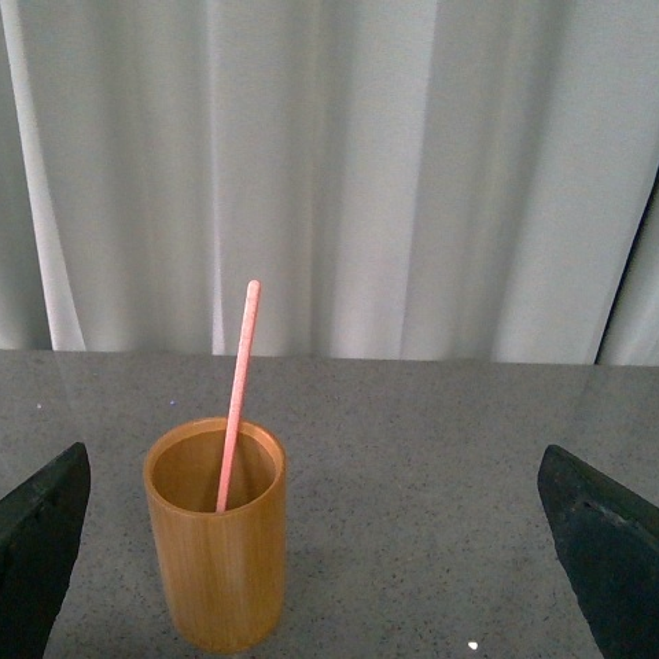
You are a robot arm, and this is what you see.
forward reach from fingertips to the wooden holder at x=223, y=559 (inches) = 4.7
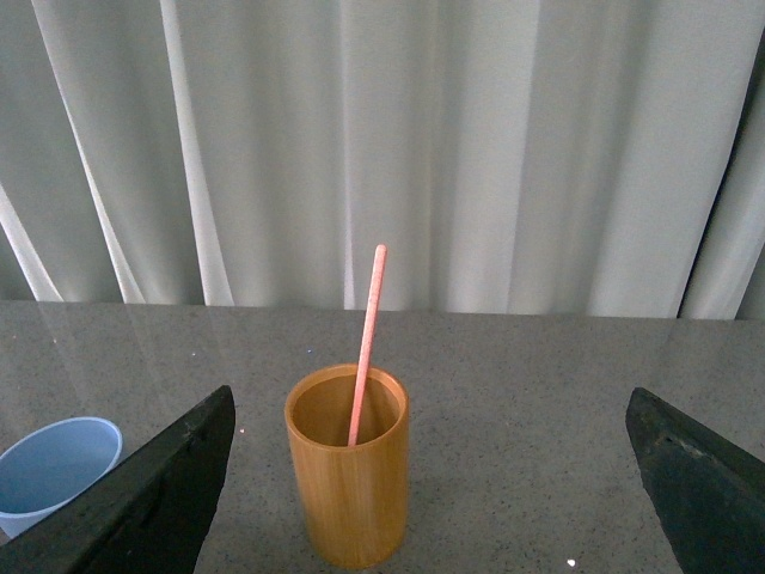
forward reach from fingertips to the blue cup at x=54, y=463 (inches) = 6.2
